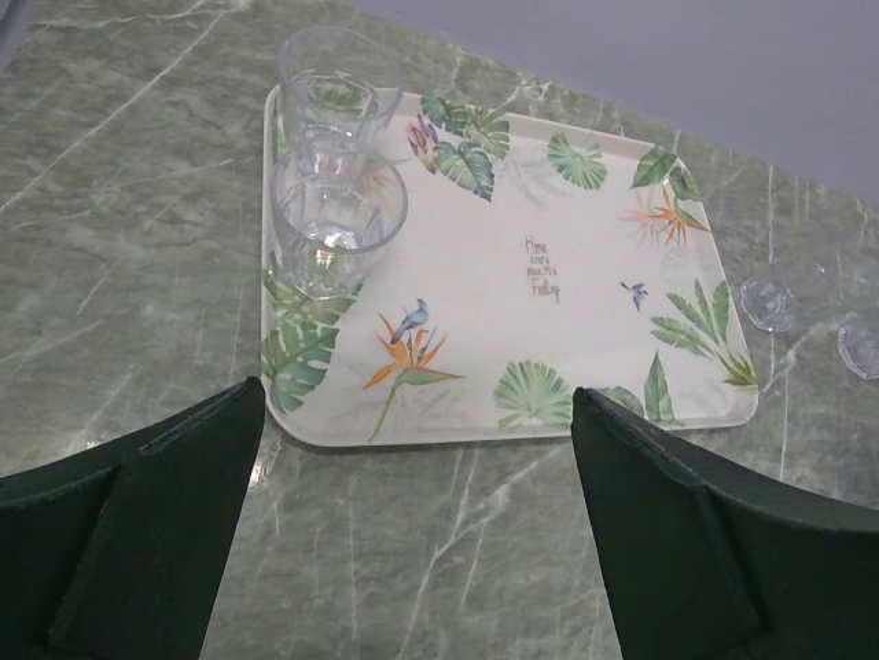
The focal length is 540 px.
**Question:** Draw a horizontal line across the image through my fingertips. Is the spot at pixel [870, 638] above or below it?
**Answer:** Below.

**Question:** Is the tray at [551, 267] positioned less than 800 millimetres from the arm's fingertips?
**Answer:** Yes.

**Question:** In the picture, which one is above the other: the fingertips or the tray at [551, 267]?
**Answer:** The tray at [551, 267].

